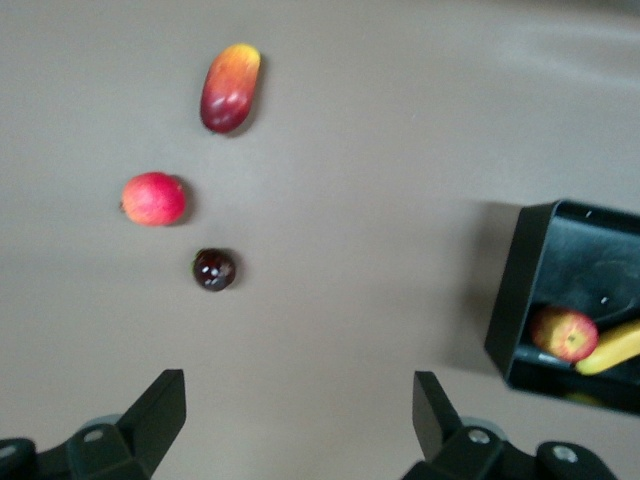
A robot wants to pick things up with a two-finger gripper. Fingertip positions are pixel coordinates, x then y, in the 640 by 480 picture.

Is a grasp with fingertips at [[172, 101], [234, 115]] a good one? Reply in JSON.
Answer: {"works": false, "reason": "finger_hits_object"}

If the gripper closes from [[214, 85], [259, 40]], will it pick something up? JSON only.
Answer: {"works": false, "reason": "finger_hits_object"}

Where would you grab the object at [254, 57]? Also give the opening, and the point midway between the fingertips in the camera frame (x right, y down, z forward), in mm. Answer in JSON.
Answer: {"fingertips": [[201, 85], [261, 98]], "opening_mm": 84, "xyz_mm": [-124, -207, 523]}

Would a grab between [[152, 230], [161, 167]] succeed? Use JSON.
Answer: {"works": true}

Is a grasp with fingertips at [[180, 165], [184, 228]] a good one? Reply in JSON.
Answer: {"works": false, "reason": "slips"}

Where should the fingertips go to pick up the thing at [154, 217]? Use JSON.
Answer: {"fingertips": [[153, 166], [157, 231]]}

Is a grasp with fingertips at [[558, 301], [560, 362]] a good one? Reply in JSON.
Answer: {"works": true}

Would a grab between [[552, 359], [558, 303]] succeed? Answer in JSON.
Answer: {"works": true}

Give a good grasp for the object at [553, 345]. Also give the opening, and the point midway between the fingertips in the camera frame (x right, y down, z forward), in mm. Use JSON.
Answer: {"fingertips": [[542, 358], [580, 305]], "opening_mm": 87, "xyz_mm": [323, 119, 522]}

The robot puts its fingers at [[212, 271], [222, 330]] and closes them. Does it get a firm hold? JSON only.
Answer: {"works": false, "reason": "finger_hits_object"}

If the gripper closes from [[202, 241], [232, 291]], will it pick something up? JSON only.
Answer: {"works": true}

